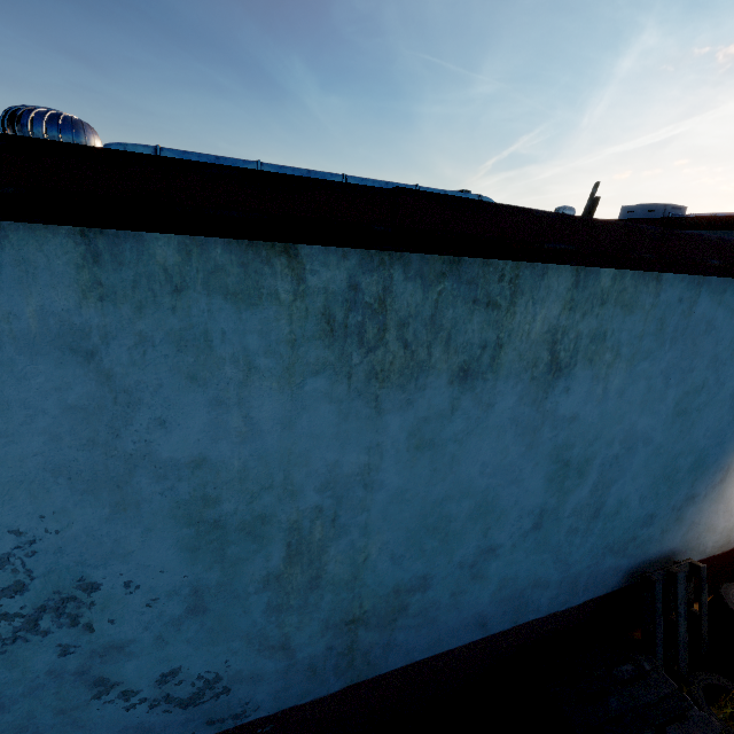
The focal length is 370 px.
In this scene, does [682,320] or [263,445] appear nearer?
[263,445]

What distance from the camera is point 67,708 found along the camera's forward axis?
6.58ft

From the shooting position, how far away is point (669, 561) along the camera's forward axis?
4027 mm

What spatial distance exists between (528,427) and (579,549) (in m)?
1.65

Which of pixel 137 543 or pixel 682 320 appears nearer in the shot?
pixel 137 543

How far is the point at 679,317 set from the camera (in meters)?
2.73

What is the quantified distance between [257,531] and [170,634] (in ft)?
2.55

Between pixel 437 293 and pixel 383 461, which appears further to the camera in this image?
pixel 383 461

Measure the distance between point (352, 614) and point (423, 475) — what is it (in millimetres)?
1137

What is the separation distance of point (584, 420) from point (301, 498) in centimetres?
213

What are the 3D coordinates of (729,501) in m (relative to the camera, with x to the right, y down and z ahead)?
(4.02, 1.49, 4.07)

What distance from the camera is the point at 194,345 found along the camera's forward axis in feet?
5.35

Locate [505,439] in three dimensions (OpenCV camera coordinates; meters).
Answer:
(0.95, 0.50, 2.51)

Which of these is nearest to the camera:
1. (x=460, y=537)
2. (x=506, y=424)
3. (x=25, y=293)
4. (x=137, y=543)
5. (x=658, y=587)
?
(x=25, y=293)

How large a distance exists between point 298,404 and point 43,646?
1757 mm

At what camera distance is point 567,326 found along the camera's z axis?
7.77ft

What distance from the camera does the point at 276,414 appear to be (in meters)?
1.87

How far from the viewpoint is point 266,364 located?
177 cm

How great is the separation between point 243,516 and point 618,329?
2701 millimetres

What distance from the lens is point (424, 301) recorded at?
1.95 metres

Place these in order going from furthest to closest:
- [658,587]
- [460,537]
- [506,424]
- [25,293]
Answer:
[658,587] > [460,537] > [506,424] > [25,293]

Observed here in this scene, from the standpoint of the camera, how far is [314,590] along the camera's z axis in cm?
235

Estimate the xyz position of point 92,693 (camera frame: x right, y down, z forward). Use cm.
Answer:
(-152, 180, 203)
